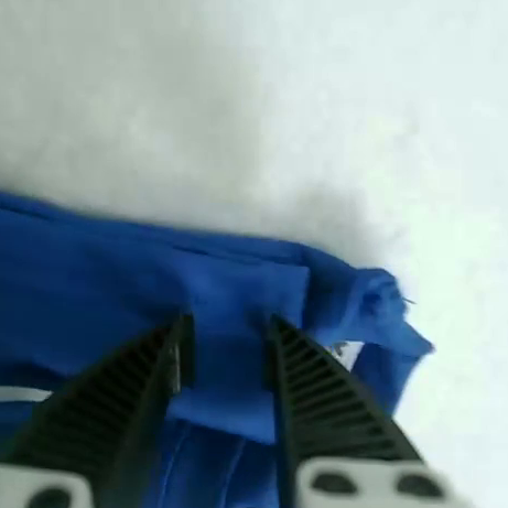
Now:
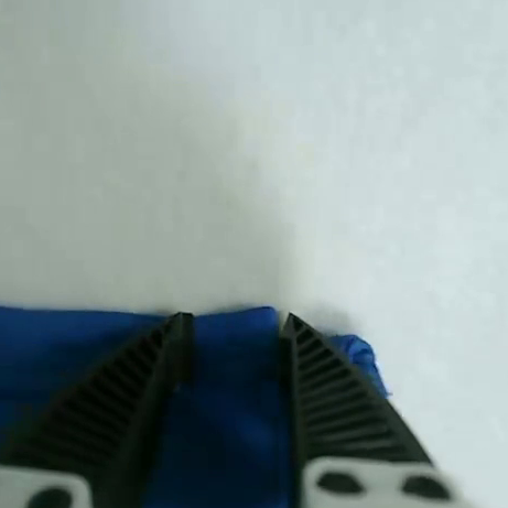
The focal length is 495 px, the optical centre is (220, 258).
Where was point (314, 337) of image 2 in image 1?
on the gripper
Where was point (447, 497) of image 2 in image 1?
on the gripper
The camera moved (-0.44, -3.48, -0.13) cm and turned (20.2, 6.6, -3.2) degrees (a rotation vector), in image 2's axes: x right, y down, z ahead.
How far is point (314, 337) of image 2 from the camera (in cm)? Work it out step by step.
Same point in image 1: it moves with the camera, so can't triangulate
Depth by eye ≈ 11.4 cm
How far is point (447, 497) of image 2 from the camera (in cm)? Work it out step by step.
Same point in image 1: it moves with the camera, so can't triangulate
Depth by eye ≈ 7.4 cm
